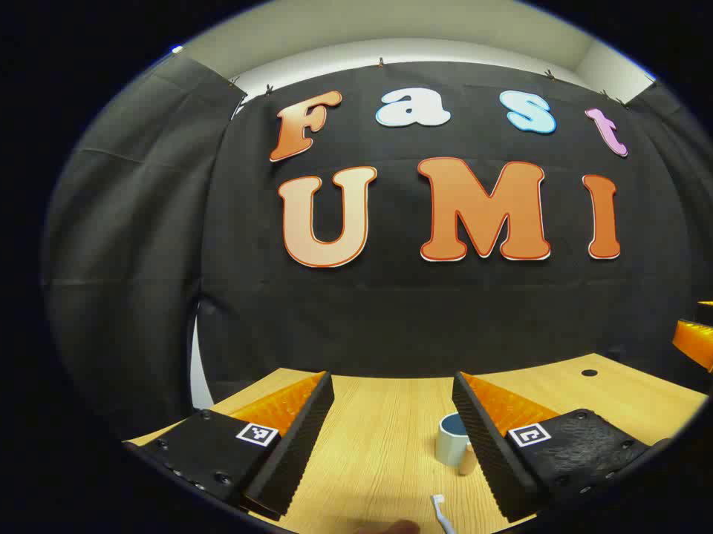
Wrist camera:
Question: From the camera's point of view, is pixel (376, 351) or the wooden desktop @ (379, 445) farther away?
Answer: Pixel (376, 351)

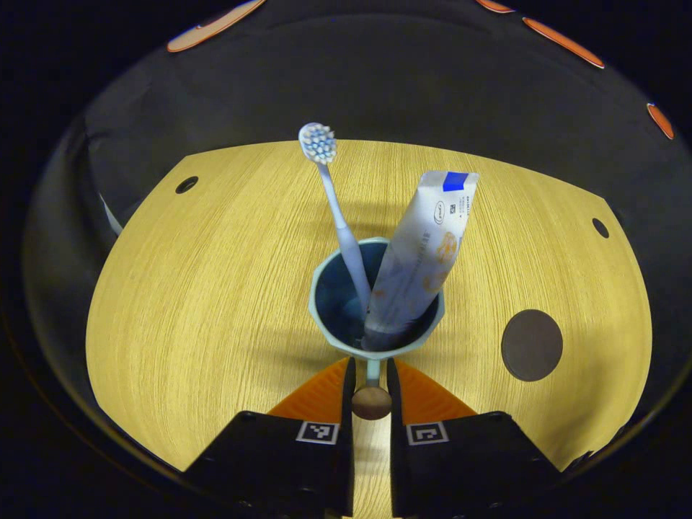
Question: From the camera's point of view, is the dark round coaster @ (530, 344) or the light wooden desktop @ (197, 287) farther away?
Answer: The light wooden desktop

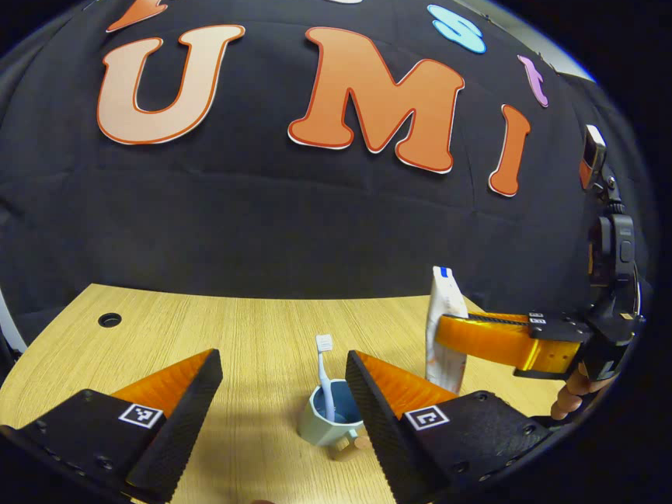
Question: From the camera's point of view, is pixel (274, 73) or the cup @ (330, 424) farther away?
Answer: Pixel (274, 73)

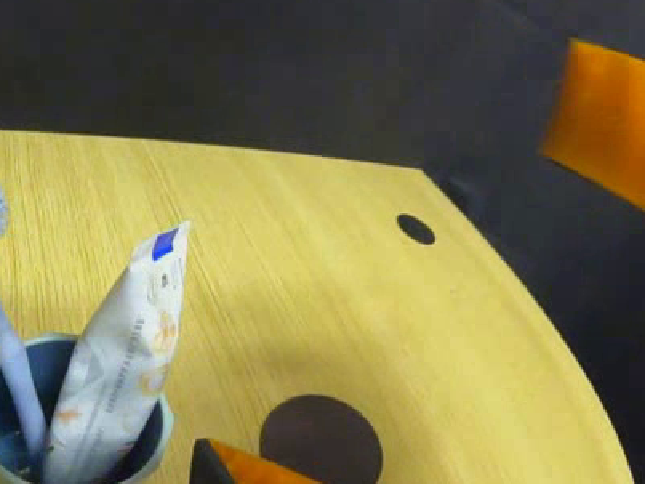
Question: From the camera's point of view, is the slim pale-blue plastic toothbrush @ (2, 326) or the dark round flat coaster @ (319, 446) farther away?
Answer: The dark round flat coaster

